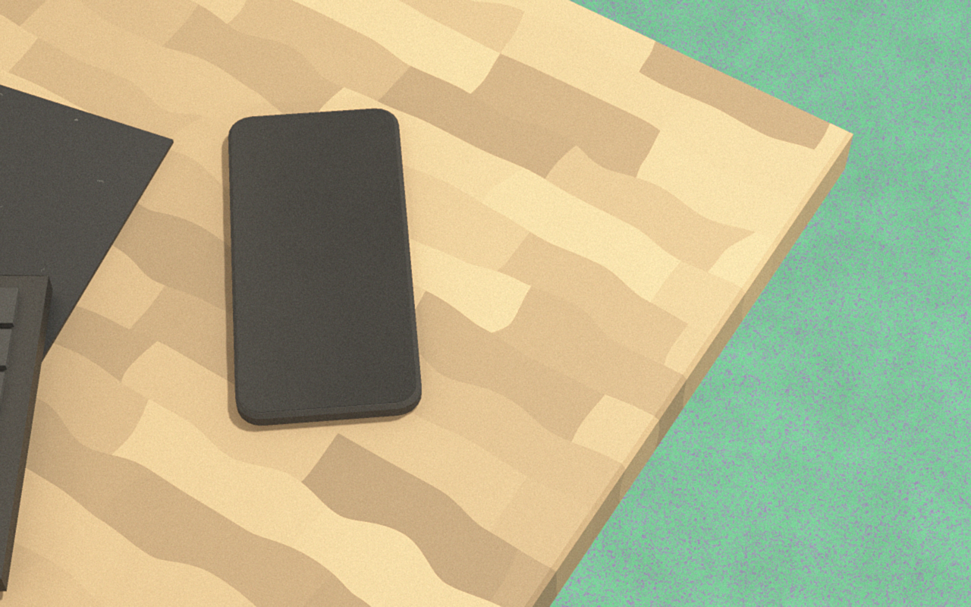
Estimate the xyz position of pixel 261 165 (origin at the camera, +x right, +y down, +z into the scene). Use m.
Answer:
(-0.091, -0.056, 0.833)

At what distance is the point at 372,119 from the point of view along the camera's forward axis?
0.847m

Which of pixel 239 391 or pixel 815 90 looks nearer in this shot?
pixel 239 391

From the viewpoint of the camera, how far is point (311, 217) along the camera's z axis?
81.8cm

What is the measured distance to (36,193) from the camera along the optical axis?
832 mm

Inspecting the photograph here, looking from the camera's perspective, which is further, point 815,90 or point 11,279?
point 815,90

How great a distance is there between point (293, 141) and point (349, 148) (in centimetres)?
2.3

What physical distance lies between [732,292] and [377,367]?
0.145 meters

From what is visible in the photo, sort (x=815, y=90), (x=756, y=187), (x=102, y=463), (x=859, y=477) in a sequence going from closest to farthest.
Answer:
(x=102, y=463) → (x=756, y=187) → (x=859, y=477) → (x=815, y=90)

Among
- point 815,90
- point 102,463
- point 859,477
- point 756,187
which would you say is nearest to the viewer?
point 102,463

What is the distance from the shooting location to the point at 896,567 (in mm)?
1699

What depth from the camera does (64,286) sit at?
0.807 m

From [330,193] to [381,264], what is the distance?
0.134 ft

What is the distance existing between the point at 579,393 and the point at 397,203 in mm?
110

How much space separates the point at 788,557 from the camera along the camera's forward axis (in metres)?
1.703

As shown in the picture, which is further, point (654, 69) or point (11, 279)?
point (654, 69)

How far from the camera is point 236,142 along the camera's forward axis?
839 mm

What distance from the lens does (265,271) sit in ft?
2.637

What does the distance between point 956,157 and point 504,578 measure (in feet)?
4.260

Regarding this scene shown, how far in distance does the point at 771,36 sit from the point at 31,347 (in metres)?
1.356

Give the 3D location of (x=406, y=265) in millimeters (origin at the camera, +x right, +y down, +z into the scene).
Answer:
(-31, -15, 806)

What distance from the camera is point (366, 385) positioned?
77.5 cm

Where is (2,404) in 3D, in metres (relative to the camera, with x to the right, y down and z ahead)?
(-0.179, 0.038, 0.760)
